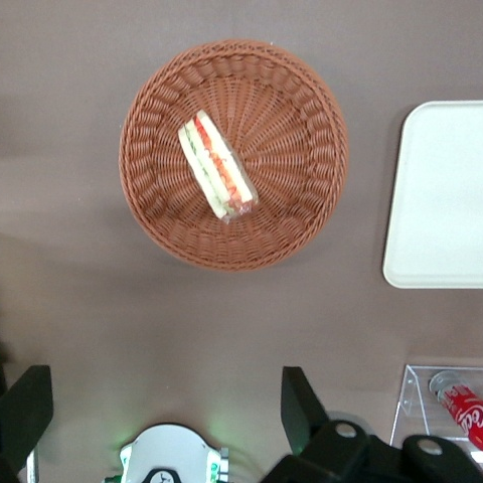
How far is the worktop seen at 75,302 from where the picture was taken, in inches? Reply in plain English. The distance from the camera to the worktop seen at 75,302 is 25.3 in.
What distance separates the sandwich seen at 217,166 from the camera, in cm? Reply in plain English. Looking through the camera, the sandwich seen at 217,166 is about 46.3 cm away.
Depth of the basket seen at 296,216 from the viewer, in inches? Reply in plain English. The basket seen at 296,216 has a depth from the camera of 21.5 in.
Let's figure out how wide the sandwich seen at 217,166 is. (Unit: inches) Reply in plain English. A grasp on the sandwich seen at 217,166 requires a jaw opening of about 2.1 in.
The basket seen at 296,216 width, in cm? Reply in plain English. The real width of the basket seen at 296,216 is roughly 29.0 cm.
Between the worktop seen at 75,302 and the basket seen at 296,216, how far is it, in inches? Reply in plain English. Going straight from the basket seen at 296,216 to the worktop seen at 75,302 covers 14.8 in.
